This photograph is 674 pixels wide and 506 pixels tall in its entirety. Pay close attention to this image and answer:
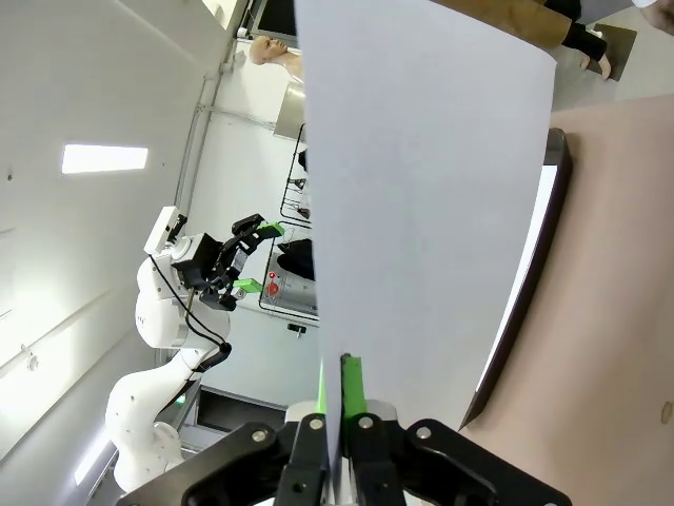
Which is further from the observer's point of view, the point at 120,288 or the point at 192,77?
the point at 192,77

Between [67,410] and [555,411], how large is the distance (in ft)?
10.741

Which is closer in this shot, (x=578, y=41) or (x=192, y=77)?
(x=578, y=41)

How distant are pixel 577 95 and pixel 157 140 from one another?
10.618 feet

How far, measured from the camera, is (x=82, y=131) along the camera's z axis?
1991mm

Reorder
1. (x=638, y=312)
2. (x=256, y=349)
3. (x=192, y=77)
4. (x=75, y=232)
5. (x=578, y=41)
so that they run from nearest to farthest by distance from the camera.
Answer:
(x=638, y=312) < (x=578, y=41) < (x=75, y=232) < (x=192, y=77) < (x=256, y=349)

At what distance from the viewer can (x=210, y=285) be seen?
539mm

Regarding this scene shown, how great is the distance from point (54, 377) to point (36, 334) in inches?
15.46

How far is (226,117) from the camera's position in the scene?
393.6 cm

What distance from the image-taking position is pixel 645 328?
22.3cm

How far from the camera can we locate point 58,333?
6.952 feet

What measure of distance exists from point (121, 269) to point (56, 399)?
1294 mm

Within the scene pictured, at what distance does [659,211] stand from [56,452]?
11.409ft

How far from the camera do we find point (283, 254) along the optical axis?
4.230m

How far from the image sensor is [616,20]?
1.165 meters

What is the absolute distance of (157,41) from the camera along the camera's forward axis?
2.451 meters

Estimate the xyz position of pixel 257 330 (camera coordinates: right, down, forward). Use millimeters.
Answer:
(-1004, 831, 4562)

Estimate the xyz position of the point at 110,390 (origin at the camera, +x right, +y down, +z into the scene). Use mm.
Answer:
(-2184, 1217, 3031)

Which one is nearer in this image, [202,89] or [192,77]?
[192,77]

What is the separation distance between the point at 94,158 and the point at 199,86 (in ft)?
5.731

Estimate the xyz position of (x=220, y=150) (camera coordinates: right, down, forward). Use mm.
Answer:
(-1326, -1257, 4001)

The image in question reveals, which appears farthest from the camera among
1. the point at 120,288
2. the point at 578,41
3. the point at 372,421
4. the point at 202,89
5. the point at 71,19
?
the point at 202,89

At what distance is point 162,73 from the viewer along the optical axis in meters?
2.730
